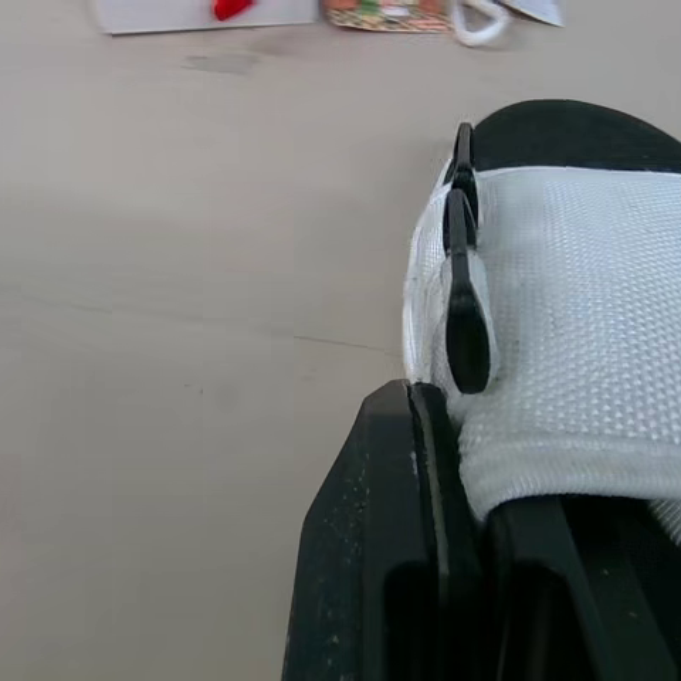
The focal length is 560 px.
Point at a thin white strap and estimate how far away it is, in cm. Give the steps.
Position in the image: (500, 27)
Opposite edges: (453, 23), (508, 23)
Apparent size = 508 - 453 = 55 px
Actual size: about 2.3 cm
Depth = focal length * actual size / apparent size = 560 * 2.3 / 55 = 23.4 cm
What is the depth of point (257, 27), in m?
0.24
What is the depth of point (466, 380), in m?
0.07
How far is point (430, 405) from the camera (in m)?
0.07
